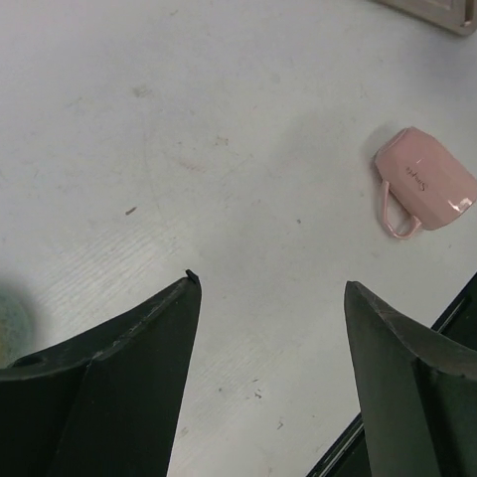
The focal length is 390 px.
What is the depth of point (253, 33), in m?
0.47
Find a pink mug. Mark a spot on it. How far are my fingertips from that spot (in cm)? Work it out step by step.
Where the fingertips would meet: at (270, 288), depth ~ 14.9 cm
Pink mug: at (420, 173), depth ~ 44.9 cm
Ahead = object depth - fingertip depth = 44.9 - 14.9 = 30.0 cm
Right of the fingertips ~ 16.4 cm
Down from the fingertips ~ -9.7 cm
Straight-line distance = sqrt(ahead**2 + right**2 + down**2) = sqrt(30.0**2 + 16.4**2 + (-9.7)**2) = 35.5 cm
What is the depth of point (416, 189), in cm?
45.7
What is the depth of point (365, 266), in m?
0.48
